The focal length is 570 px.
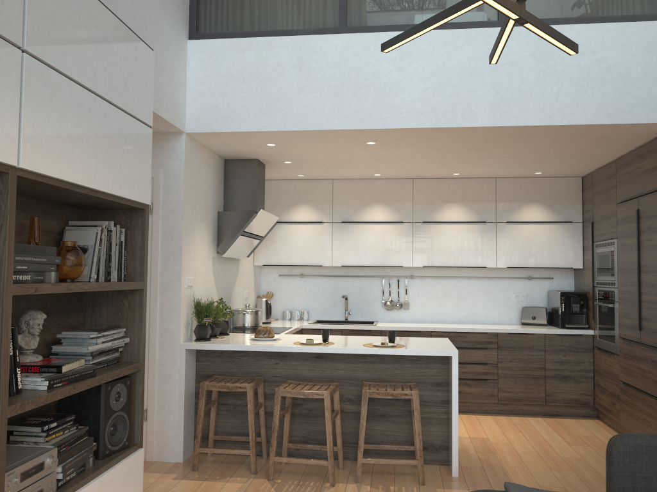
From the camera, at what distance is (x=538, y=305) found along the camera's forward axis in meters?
6.15

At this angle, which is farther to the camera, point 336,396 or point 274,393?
point 274,393

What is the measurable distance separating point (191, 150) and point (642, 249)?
3.56 meters

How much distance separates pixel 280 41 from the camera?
4.16m

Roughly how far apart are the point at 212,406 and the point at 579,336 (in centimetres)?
357

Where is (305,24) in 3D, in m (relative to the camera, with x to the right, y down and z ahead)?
(-0.17, -1.64, 4.19)

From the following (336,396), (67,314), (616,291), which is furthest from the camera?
(616,291)

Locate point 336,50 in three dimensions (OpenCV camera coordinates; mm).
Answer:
(58, -1409, 4104)

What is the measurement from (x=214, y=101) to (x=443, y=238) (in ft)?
9.50

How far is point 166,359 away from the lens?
4137mm

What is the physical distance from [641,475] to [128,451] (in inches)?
91.0

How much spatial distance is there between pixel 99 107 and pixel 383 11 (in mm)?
2503

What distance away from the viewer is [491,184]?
19.6ft

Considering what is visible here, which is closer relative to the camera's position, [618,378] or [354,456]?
[354,456]

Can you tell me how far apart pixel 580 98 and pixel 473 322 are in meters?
2.98

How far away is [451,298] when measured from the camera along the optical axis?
626cm

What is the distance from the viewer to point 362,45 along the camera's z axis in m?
4.09

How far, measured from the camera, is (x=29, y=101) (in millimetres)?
1898

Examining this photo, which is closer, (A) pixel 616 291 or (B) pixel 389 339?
(B) pixel 389 339

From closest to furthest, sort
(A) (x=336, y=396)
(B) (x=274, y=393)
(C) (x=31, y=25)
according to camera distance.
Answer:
(C) (x=31, y=25) → (A) (x=336, y=396) → (B) (x=274, y=393)

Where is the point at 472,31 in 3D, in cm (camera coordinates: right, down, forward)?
(101, -151, 399)

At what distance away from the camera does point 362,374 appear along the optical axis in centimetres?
418

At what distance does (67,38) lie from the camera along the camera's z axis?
2.11 m
